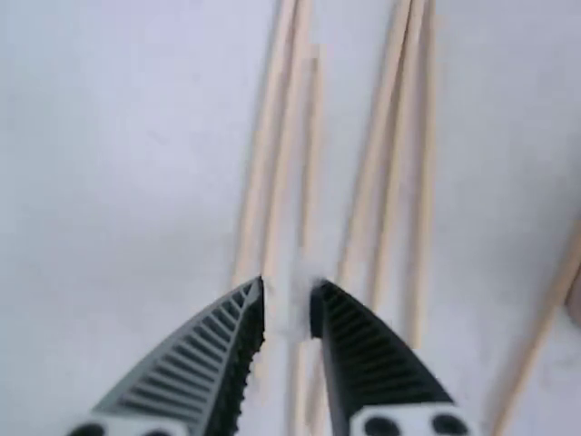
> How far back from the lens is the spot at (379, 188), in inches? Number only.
7.0
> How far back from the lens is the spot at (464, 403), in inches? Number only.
6.9
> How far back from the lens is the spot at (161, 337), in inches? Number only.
7.3
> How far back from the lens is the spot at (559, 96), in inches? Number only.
6.8
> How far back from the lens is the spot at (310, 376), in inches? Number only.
7.1
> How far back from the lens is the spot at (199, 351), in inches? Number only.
3.8
